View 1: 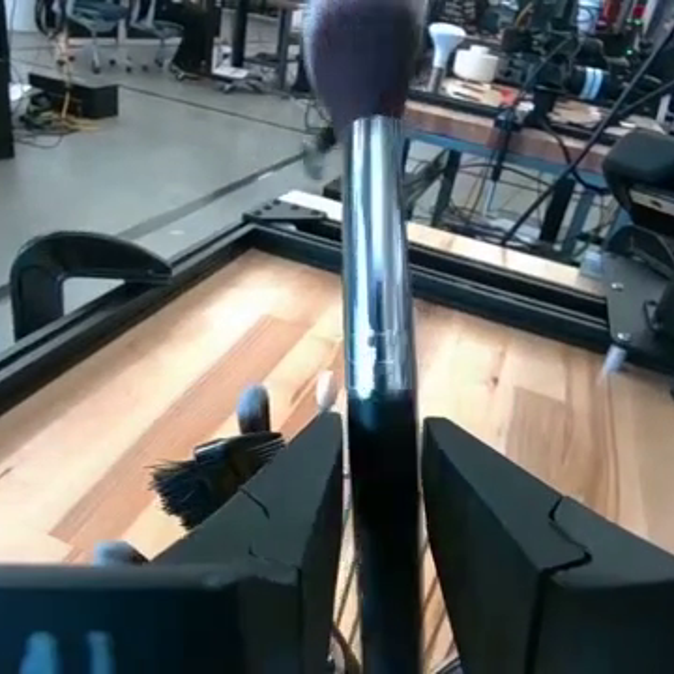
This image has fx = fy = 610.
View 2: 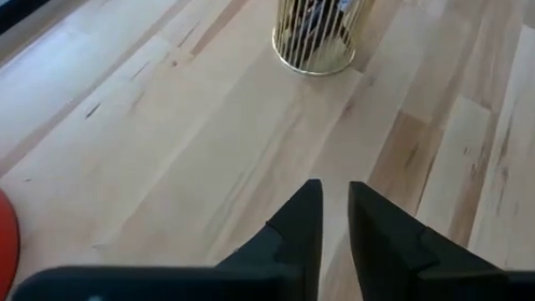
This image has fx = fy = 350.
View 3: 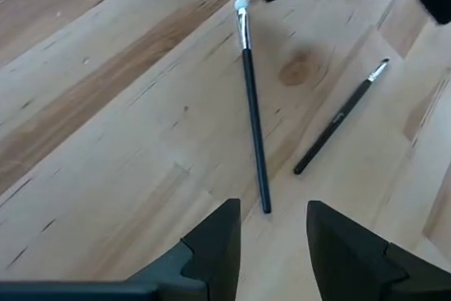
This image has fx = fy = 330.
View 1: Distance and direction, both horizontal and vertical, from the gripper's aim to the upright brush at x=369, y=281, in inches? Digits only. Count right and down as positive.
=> (-0.2, -1.2)
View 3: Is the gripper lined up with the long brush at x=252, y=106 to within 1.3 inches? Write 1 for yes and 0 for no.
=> 1
